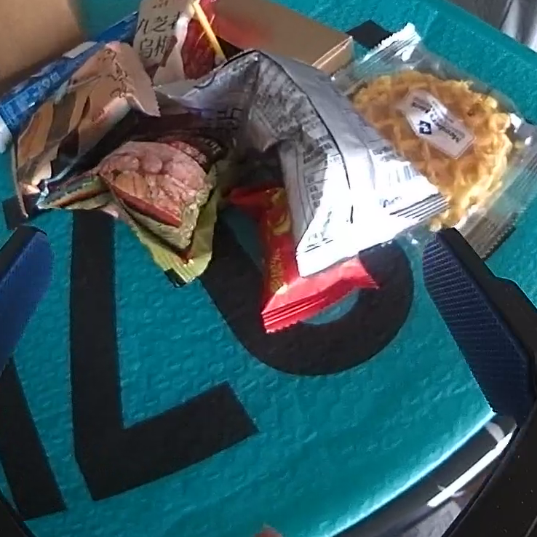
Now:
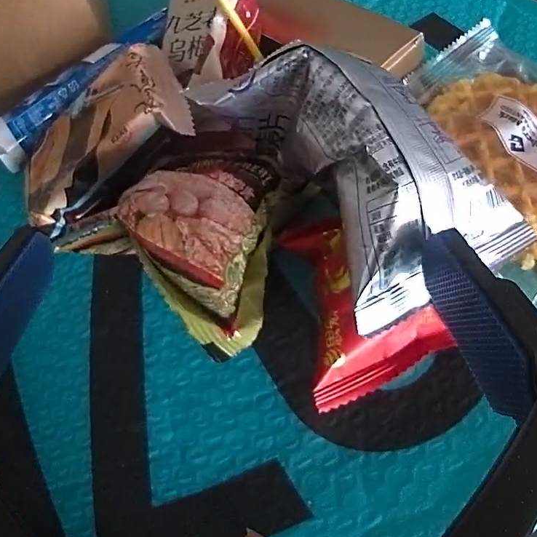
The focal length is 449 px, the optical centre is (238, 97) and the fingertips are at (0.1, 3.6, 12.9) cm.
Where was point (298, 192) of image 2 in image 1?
[243, 162]
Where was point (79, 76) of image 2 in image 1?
[60, 69]
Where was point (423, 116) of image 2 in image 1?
[349, 106]
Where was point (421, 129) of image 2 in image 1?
[347, 116]
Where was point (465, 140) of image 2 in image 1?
[381, 124]
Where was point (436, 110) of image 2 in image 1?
[359, 100]
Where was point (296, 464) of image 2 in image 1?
[243, 385]
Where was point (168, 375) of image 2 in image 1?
[136, 314]
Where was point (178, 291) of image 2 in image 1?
[145, 229]
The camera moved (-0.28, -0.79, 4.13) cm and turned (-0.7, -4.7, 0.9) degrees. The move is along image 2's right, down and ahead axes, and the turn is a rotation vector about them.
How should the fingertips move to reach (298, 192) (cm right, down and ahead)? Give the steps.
Same point in image 1: (243, 162)
Lens distortion: small
Corrected for the turn = (243, 162) rotated by (0.7, 4.7, -0.9) degrees = (281, 156)
Shift in y = 156 - 192 = -36 px
Pixels from centre = 156 - 97 = 59 px
Depth = (focal length * move down - pixels from centre * move ahead) / shift = (449 * (-0.79) - 59 * 4.13) / (-36) = (-354.71 - 243.67) / (-36) = -598.38 / (-36) = 16.6 cm
Right of the camera = (x - centre x) * depth / focal length = (298 - 238) * 16.6 / 449 = 2.2 cm
Down from the camera = (y - centre y) * depth / focal length = (192 - 97) * 16.6 / 449 = 3.5 cm
Offset = (right, down, depth) - fingertips = (2.2, 3.5, 16.6) - (0.1, 3.6, 12.9) = (2.1, -0.1, 3.7) cm
Would the fingertips close on that exact spot? no
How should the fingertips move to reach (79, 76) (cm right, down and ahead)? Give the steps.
Same point in image 1: (60, 69)
Lens distortion: too large to triangulate
Estimated depth ≈ 24.0 cm
Right of the camera ≈ -8.9 cm
Down from the camera ≈ -1.1 cm
Offset = (right, down, depth) - fingertips = (-8.9, -1.1, 24.0) - (0.1, 3.6, 12.9) = (-9.0, -4.7, 11.1) cm
Would the fingertips close on that exact spot? no
